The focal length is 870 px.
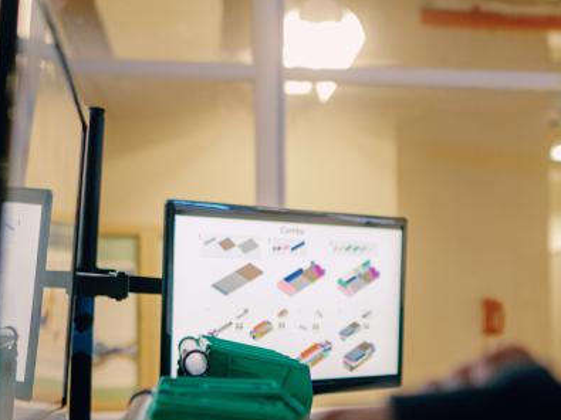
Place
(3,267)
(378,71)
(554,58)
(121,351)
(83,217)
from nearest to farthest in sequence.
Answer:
(3,267) → (83,217) → (121,351) → (378,71) → (554,58)

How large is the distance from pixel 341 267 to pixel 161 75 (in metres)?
1.64

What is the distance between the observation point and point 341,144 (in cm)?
539

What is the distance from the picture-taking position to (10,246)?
41.4 inches

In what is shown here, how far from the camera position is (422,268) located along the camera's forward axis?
5.58m

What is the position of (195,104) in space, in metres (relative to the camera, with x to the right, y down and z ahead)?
(-0.49, -0.62, 5.53)

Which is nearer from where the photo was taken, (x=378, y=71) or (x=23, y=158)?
(x=23, y=158)

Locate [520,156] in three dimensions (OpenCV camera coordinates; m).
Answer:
(1.64, -0.37, 5.86)

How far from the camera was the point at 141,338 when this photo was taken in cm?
539

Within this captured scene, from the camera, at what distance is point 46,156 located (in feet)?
4.07

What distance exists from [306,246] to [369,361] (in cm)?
30

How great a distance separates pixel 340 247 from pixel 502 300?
4050 millimetres

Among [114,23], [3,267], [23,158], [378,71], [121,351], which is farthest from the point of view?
[114,23]

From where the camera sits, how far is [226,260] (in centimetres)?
175

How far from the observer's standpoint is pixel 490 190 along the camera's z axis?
5.77 metres

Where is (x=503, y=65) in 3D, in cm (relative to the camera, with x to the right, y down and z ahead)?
(140, -90, 544)

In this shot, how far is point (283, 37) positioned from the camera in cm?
332

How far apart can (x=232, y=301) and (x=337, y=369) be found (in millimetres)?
296

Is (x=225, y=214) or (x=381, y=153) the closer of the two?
(x=225, y=214)

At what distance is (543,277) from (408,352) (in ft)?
3.73

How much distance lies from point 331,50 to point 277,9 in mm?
298

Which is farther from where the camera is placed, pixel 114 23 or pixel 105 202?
pixel 105 202

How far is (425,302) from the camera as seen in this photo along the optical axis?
18.2 ft
